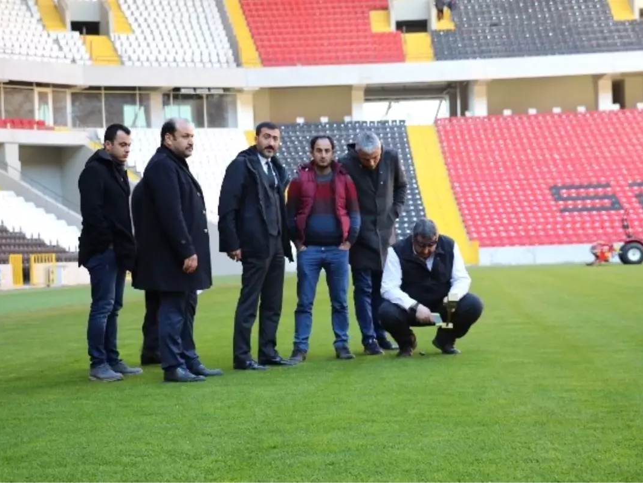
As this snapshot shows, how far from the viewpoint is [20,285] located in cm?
3074

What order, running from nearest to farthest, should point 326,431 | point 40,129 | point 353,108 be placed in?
point 326,431 < point 40,129 < point 353,108

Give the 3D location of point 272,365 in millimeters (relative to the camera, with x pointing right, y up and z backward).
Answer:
(-422, -1073, -9797)

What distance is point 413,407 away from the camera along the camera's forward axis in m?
6.99

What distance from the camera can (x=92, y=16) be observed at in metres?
48.7

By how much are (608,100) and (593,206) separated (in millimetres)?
9863

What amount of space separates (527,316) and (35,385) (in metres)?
7.43

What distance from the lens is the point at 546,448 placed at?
18.2 ft

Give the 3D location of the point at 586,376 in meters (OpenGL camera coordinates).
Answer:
(1.94, -0.98, -8.26)

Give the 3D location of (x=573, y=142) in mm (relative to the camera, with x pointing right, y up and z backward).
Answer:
(10342, 4050, -46244)

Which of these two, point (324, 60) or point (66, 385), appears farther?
point (324, 60)

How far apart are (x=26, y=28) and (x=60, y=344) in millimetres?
35251

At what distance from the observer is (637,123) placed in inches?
1883

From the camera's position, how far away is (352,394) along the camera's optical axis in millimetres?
7644

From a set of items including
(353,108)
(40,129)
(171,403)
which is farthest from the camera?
(353,108)

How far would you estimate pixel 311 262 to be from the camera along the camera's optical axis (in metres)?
10.3

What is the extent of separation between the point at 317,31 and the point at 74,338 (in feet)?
124

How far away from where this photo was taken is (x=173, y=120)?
9180 millimetres

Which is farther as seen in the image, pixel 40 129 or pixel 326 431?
pixel 40 129

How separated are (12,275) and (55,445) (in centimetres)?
2546

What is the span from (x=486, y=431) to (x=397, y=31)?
4520cm

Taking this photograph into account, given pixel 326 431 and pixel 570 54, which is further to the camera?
pixel 570 54

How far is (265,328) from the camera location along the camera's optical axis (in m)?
9.87
